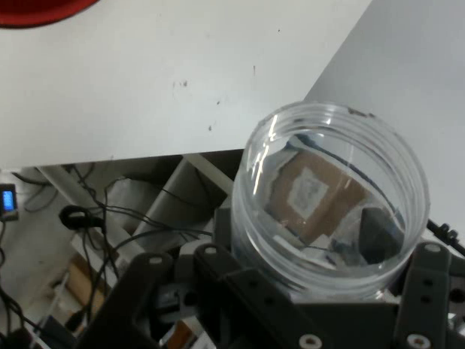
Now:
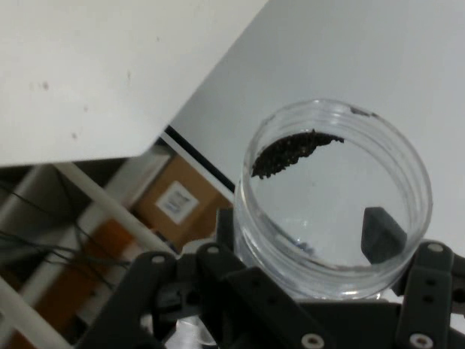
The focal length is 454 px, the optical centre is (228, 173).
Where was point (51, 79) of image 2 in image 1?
[189, 77]
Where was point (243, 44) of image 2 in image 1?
[367, 27]
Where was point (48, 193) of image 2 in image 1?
[190, 188]
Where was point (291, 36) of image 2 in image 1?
[419, 12]
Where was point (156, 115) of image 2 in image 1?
[281, 105]
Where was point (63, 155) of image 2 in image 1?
[201, 146]
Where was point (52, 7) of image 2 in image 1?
[187, 13]
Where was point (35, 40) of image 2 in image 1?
[175, 44]
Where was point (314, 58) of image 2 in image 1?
[447, 31]
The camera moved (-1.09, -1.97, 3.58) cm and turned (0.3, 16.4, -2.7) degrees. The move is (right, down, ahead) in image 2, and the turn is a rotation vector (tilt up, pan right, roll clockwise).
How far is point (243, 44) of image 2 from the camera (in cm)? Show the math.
In image 1: (367, 27)
Lens distortion: small
Without the rotation = (367, 27) rotated by (-0.3, -16.4, 2.7) degrees = (239, 40)
Disparity in x = 239 - 243 = -4 px, too small to triangulate
Estimated depth ~ 107.0 cm
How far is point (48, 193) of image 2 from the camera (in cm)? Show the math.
In image 1: (190, 188)
Lens distortion: small
Without the rotation = (190, 188) rotated by (-0.3, -16.4, 2.7) degrees = (51, 186)
Disparity in y = 186 - 193 = -7 px, too small to triangulate
Estimated depth ~ 137.4 cm
